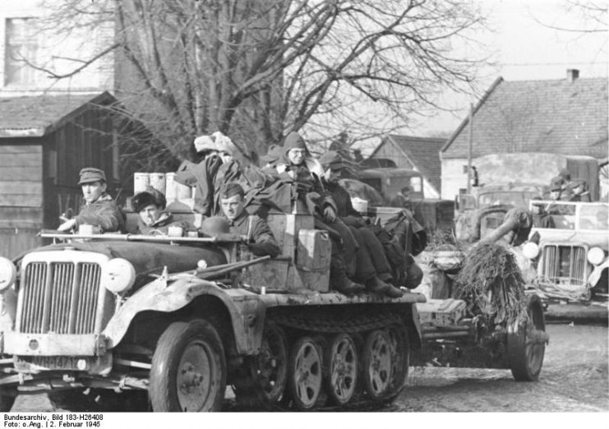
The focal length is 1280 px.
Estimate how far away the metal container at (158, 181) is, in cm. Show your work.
Opposite edges: (162, 172), (162, 193)
Physical size ~ 18.8 cm
Apparent size = 193 - 172 = 21 px
Distance = focal length * physical size / apparent size = 1280 * 18.8 / 21 = 1145.9 cm
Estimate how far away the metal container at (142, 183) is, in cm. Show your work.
Opposite edges: (136, 172), (136, 193)
Physical size ~ 19.5 cm
Apparent size = 193 - 172 = 21 px
Distance = focal length * physical size / apparent size = 1280 * 19.5 / 21 = 1188.6 cm
